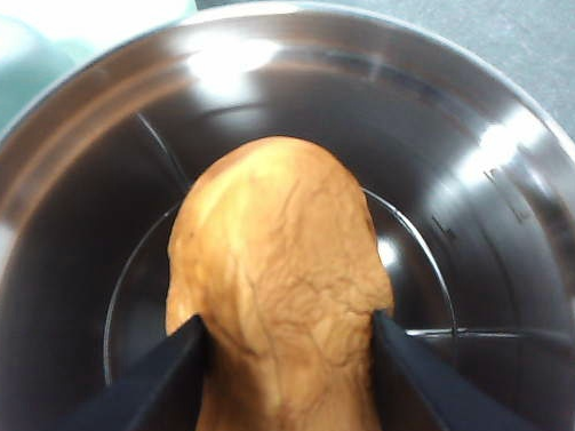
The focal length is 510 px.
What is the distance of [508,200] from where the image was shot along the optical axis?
0.136 m

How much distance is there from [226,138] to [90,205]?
0.042m

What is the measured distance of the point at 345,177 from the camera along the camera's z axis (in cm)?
12.3

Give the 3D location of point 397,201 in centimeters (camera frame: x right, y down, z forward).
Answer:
(3.5, -0.4, 16.6)

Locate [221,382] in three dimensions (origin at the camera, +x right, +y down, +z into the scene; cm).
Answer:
(-1.3, 3.4, 10.5)

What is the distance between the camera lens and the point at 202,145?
0.152 m

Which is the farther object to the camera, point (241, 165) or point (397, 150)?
point (397, 150)

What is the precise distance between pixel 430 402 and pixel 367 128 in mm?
87

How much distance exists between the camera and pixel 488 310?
151 millimetres

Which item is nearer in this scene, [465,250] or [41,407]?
[41,407]

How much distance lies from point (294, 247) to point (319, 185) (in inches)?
0.65

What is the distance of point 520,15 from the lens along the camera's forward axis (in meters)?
0.300

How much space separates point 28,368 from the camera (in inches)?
5.06

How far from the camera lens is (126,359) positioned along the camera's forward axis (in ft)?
0.530

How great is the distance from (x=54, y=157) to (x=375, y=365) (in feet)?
0.295

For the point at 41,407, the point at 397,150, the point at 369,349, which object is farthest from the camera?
the point at 397,150

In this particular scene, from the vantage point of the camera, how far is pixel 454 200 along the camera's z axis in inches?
5.88
